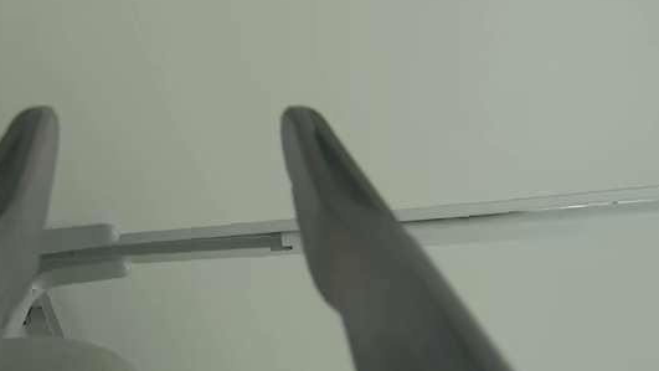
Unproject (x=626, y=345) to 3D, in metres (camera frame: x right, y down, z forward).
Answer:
(0.483, 0.259, 1.189)

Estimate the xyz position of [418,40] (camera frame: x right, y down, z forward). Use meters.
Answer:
(0.108, -0.177, 0.759)

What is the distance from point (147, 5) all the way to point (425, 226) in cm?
53.2

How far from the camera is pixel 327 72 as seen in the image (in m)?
0.775

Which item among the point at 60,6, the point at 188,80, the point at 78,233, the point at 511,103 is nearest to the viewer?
the point at 60,6

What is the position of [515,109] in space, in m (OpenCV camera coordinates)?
(0.236, -0.101, 0.847)

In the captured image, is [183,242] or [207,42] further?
[183,242]

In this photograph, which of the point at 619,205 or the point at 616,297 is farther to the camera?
the point at 616,297

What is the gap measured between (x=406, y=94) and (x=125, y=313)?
0.621m

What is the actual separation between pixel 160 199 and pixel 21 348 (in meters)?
0.290

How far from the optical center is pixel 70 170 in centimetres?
83.6

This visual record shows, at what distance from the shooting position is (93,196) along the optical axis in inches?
34.51

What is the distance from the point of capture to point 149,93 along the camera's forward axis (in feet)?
2.504

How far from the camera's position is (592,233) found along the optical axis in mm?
1002

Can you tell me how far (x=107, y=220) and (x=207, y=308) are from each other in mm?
251

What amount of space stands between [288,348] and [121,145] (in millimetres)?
514

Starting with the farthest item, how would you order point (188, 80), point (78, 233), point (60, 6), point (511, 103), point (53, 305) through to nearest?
1. point (53, 305)
2. point (78, 233)
3. point (511, 103)
4. point (188, 80)
5. point (60, 6)

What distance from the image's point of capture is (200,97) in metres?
0.778

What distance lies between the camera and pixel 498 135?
0.874 m

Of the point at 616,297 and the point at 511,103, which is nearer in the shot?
the point at 511,103

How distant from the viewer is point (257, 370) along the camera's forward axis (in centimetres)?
118.6

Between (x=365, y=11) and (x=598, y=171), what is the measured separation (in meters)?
0.421

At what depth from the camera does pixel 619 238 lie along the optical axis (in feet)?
3.321
